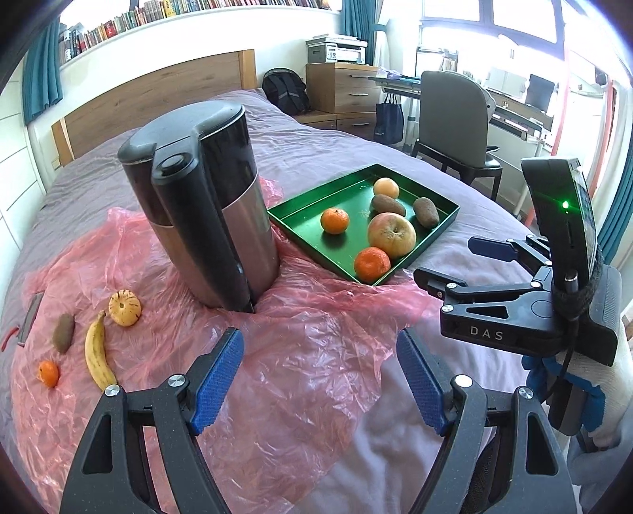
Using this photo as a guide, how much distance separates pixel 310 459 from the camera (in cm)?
16.5

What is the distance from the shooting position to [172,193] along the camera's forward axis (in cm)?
11.0

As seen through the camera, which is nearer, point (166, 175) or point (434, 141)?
point (166, 175)

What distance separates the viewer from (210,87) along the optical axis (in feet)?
3.947

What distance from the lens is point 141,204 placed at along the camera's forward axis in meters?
0.183

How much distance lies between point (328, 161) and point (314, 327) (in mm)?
463

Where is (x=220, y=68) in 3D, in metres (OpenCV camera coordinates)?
(-0.654, -1.353, 1.142)

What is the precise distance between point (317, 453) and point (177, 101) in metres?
1.842

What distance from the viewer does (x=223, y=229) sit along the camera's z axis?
156mm

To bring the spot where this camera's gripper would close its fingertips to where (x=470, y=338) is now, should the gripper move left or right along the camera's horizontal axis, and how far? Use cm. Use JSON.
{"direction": "right", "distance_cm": 9.0}

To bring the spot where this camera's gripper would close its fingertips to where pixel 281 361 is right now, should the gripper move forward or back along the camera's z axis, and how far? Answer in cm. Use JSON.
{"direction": "forward", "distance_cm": 9.9}

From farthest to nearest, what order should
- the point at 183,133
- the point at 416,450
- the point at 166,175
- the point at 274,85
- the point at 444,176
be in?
the point at 274,85
the point at 444,176
the point at 416,450
the point at 183,133
the point at 166,175

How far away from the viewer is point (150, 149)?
134 mm

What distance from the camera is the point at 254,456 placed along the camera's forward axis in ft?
0.532

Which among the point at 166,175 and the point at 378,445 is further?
the point at 378,445

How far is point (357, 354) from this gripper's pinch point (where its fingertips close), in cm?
12.3

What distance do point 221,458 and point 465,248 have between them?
1.394ft

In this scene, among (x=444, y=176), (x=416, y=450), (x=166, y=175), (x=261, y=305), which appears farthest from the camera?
(x=444, y=176)

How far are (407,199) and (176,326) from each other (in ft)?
1.525

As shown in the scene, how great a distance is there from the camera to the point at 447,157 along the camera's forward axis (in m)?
0.976

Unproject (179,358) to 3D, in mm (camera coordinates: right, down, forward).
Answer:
(-154, 104, 228)

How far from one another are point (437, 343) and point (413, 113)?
1.973 m

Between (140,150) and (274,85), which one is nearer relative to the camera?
(140,150)

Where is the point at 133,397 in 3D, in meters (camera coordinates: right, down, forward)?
(-0.068, 0.049, 0.061)

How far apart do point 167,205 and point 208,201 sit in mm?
26

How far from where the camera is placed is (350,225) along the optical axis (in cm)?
39.8

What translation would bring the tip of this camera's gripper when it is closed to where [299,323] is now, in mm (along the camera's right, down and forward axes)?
(-18, 26, 124)
